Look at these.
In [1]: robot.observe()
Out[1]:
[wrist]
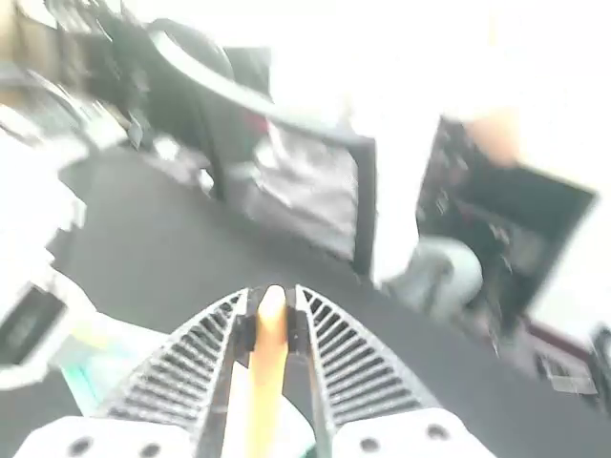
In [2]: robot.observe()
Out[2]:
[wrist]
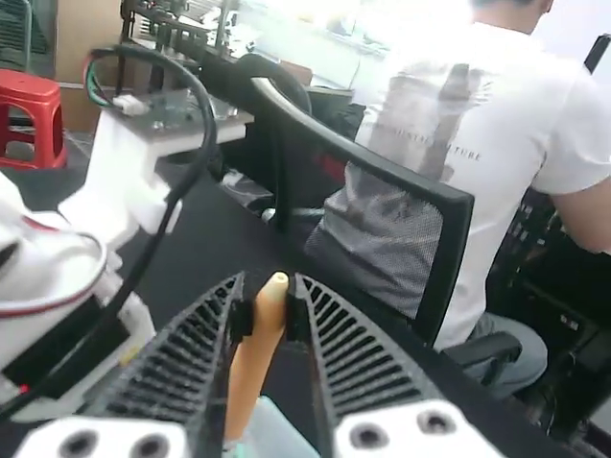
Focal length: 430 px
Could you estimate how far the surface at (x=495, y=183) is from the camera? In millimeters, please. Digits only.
584
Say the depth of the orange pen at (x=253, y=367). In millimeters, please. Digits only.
146
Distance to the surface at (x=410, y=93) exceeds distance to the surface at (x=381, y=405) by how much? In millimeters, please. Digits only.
562
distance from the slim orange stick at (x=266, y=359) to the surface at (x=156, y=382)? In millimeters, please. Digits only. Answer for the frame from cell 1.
47
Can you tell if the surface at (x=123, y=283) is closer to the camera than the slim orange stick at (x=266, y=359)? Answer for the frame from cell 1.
no
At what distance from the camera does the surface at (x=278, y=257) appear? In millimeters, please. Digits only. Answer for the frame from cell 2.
589
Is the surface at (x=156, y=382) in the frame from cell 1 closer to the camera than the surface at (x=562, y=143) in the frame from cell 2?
yes
